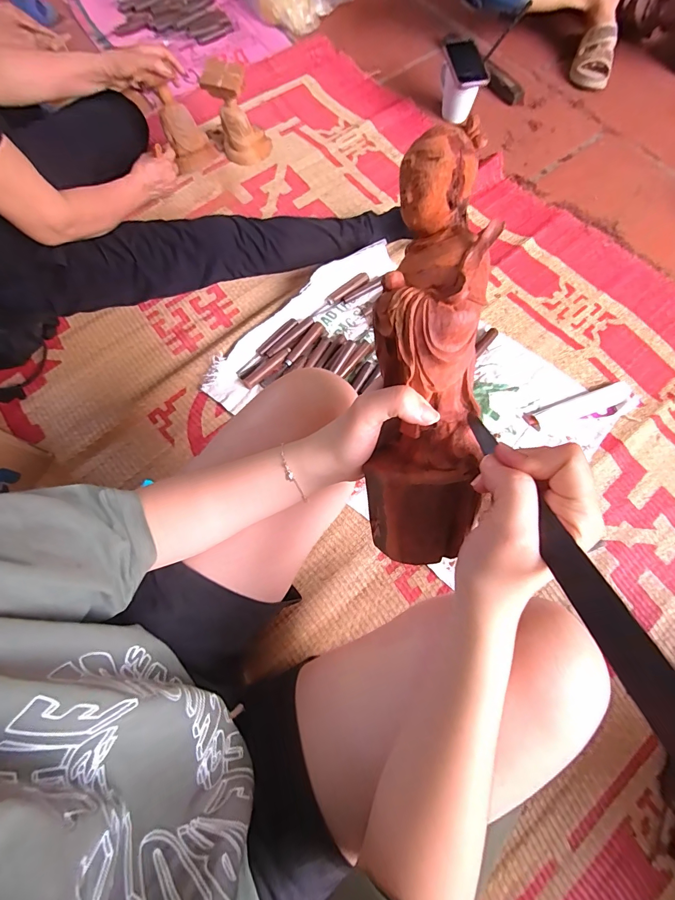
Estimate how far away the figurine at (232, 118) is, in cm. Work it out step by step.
Edges: (213, 58), (253, 164)
Actual span ≈ 26.0 cm
Span in pixels = √((253 − 213)² + (164 − 58)²) = 113 px
Focal length ≈ 370 px
Depth = focal length × actual span ÷ span in pixels = 370 × 26.0 ÷ 113 = 85.1 cm
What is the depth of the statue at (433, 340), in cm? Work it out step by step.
Edges: (447, 122), (411, 564)
Actual span ≈ 30.3 cm
Span in pixels = √((447 − 411)² + (564 − 122)²) = 443 px
Depth = focal length × actual span ÷ span in pixels = 370 × 30.3 ÷ 443 = 25.3 cm
